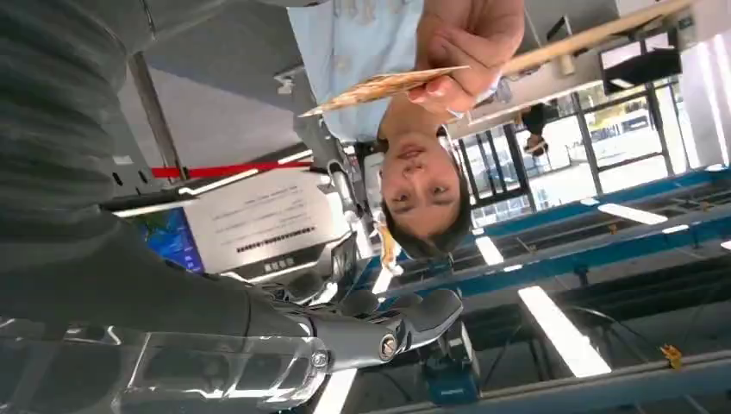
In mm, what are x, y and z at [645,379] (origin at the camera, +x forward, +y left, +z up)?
(1649, -1247, -757)

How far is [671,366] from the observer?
5.331ft

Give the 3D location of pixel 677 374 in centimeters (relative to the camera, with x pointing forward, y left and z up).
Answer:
(160.9, -135.8, -72.0)

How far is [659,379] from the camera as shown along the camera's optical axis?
1.632m

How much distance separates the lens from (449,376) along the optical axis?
1.701m

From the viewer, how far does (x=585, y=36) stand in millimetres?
1955

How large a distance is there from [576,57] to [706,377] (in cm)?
174.7

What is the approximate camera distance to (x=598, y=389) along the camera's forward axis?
5.606 ft

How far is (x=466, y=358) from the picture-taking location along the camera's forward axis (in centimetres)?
166.9

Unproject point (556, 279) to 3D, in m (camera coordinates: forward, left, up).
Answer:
(3.055, -1.567, -0.579)

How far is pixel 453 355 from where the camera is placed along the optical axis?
170.2 cm

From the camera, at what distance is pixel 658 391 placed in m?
1.640

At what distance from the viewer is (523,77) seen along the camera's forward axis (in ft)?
7.705
